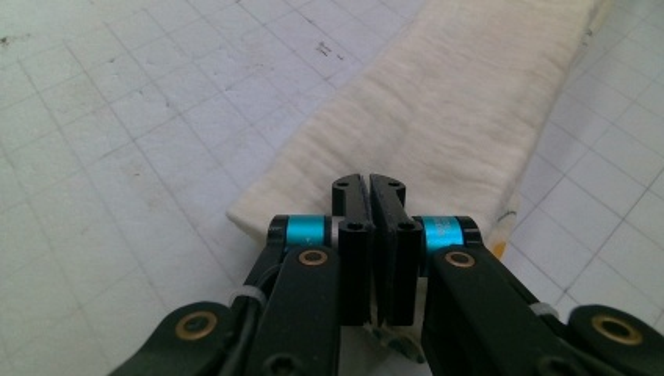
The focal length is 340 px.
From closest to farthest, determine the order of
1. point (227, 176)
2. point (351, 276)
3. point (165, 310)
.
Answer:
1. point (351, 276)
2. point (165, 310)
3. point (227, 176)

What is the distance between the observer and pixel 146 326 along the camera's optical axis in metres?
0.101

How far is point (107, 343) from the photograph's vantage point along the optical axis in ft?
0.322

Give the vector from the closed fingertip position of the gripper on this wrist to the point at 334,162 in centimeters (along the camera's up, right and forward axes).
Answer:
(1.6, -0.9, 0.5)

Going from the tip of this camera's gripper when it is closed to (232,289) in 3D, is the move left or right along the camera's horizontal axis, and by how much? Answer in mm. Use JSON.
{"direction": "left", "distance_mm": 41}

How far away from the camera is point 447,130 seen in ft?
0.435

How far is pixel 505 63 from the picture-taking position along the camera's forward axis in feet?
0.514

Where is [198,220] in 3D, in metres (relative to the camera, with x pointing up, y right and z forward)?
(-0.011, -0.046, 0.117)

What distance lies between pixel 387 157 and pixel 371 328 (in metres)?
0.060

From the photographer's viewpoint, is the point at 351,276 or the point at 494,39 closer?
the point at 351,276

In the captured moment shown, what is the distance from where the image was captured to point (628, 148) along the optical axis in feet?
0.459

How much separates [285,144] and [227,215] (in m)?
0.032

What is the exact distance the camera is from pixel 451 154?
0.125m

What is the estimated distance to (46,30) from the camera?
0.159 meters

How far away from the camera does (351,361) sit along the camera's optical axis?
0.094m

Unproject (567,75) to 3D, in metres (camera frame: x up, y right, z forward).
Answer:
(0.052, 0.110, 0.158)

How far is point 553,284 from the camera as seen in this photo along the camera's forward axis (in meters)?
0.112

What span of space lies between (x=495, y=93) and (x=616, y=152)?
0.178ft

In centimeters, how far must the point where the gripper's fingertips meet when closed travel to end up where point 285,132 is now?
4.5

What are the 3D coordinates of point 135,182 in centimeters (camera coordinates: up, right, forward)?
(0.2, -7.2, 12.3)

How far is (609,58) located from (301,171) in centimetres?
16.6

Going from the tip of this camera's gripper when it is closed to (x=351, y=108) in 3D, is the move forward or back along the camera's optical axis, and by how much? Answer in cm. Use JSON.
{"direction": "forward", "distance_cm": 1.8}

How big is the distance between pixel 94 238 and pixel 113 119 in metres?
0.051

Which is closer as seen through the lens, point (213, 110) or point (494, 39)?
point (213, 110)

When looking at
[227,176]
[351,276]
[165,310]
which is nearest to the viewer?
[351,276]

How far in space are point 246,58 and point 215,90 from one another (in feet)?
0.074

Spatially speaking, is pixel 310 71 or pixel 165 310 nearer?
pixel 165 310
